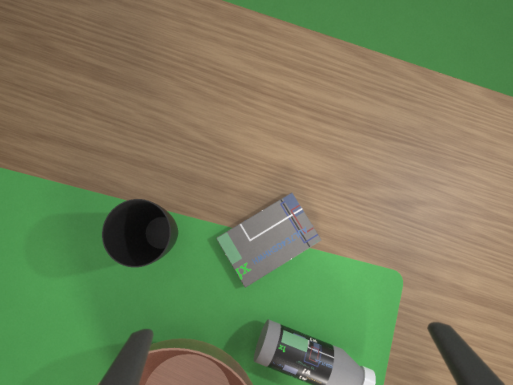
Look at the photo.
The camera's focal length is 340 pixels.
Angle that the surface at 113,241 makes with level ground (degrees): 86 deg
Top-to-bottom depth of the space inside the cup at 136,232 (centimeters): 10.0cm
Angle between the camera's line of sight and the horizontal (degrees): 83 deg
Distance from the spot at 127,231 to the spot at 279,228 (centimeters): 18.2cm
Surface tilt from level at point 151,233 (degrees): 0 deg
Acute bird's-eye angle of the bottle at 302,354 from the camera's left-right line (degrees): 21 deg
